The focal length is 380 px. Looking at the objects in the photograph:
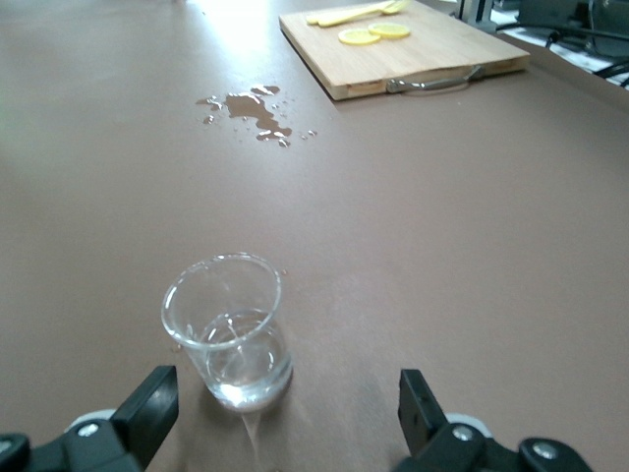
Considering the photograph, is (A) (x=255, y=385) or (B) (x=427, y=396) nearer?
(B) (x=427, y=396)

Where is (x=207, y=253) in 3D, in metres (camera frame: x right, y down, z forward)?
(-0.074, 0.010, 0.257)

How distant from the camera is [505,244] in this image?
245 mm

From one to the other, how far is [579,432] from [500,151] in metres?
0.229

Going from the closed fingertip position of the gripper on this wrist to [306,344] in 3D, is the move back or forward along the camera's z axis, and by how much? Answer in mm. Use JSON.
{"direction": "forward", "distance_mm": 38}

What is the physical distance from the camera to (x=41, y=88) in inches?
20.11

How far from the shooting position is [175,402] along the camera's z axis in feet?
0.485

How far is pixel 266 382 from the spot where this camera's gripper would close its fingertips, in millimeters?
23

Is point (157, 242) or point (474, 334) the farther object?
point (157, 242)

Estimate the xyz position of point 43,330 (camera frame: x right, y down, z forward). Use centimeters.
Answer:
(-15.9, 5.4, 21.9)

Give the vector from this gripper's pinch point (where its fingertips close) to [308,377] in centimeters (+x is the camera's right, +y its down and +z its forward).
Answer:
(0.6, 0.9, 2.5)

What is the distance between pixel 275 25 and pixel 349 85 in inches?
13.66

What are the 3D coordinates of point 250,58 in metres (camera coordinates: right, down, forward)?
(-0.095, -0.256, 0.540)

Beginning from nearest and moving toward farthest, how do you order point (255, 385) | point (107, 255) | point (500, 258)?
point (255, 385)
point (500, 258)
point (107, 255)

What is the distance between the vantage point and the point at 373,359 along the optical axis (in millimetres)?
193

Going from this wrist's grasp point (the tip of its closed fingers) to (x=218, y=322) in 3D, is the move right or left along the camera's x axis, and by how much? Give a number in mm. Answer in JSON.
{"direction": "left", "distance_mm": 43}

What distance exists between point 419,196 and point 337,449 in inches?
7.36

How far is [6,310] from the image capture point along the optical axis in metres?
0.232

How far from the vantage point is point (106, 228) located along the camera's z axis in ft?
0.932

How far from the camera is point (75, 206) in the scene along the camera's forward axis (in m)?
0.307

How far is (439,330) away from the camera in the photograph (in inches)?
7.96

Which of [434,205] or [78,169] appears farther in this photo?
[78,169]

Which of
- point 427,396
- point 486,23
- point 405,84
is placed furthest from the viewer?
point 486,23

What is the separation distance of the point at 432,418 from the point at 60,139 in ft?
1.465

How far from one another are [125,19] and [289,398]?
2.890ft

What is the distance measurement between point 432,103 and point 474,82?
78mm

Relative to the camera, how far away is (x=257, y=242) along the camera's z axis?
0.857 feet
